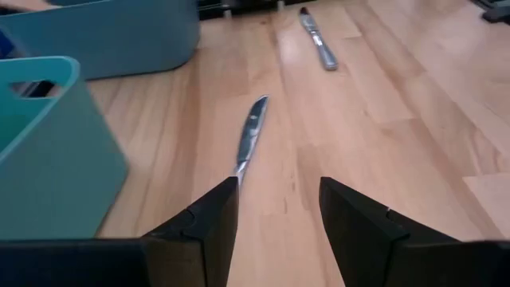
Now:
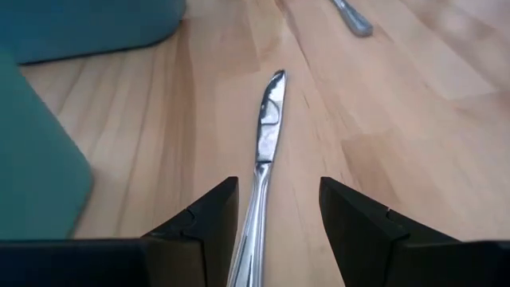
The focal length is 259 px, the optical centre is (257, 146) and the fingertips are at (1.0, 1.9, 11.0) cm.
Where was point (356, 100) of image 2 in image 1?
[313, 120]
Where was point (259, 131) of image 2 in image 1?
[241, 142]
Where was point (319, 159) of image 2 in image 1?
[280, 163]
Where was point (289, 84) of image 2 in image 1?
[269, 106]
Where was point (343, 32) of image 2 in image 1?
[316, 65]
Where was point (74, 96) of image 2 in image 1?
[114, 108]
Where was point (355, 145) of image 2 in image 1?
[306, 154]
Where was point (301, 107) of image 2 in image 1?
[274, 123]
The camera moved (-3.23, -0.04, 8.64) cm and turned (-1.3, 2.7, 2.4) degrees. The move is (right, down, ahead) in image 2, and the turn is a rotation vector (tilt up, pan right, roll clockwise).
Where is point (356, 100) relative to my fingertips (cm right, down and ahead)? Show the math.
Same point in image 1: (313, 120)
Lens distortion: small
With the camera's turn undone = (313, 120) rotated by (1.3, -2.7, -2.4) degrees = (299, 112)
Shift in x = 299 - 356 = -57 px
Pixels from centre = 299 - 257 = 42 px
Depth = (focal length · move right - pixels from centre · move ahead) / shift = (259 · (-3.23) - 42 · 8.64) / (-57) = (-836.57 - 362.88) / (-57) = -1199.45 / (-57) = 21.0 cm
Right of the camera = (x - centre x) · depth / focal length = (356 - 257) · 21.0 / 259 = 8.0 cm
Down from the camera = (y - centre y) · depth / focal length = (100 - 146) · 21.0 / 259 = -3.7 cm
Offset = (right, down, depth) - fingertips = (8.0, -3.7, 21.0) - (1.0, 1.9, 11.0) = (7.0, -5.6, 10.0) cm
Would the fingertips close on that exact spot? no
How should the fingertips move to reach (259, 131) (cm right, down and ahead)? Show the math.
Same point in image 1: (241, 142)
Lens distortion: small
With the camera's turn undone = (241, 142) rotated by (1.3, -2.7, -2.4) degrees = (228, 137)
Shift in x = 228 - 259 = -31 px
Pixels from centre = 228 - 257 = -29 px
Depth = (focal length · move right - pixels from centre · move ahead) / shift = (259 · (-3.23) - (-29) · 8.64) / (-31) = (-836.57 - (-250.56)) / (-31) = -586.01 / (-31) = 18.9 cm
Right of the camera = (x - centre x) · depth / focal length = (259 - 257) · 18.9 / 259 = 0.1 cm
Down from the camera = (y - centre y) · depth / focal length = (131 - 146) · 18.9 / 259 = -1.1 cm
Offset = (right, down, depth) - fingertips = (0.1, -1.1, 18.9) - (1.0, 1.9, 11.0) = (-0.9, -3.0, 7.9) cm
Would the fingertips close on that exact spot? no
